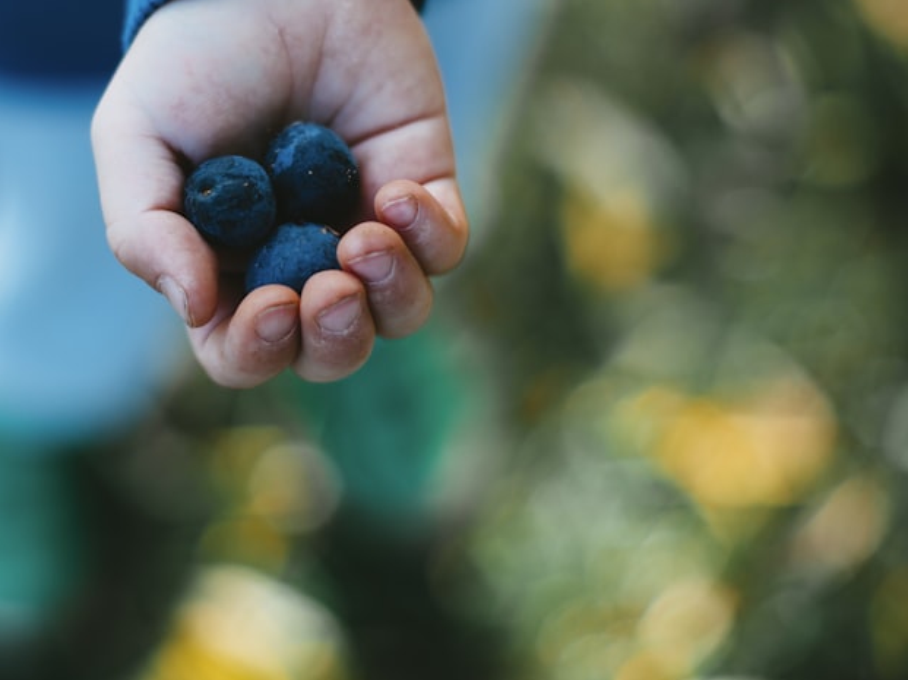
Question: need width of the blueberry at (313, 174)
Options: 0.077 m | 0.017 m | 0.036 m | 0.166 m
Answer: 0.017 m

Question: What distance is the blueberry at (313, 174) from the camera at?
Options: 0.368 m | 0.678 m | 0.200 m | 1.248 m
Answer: 0.368 m

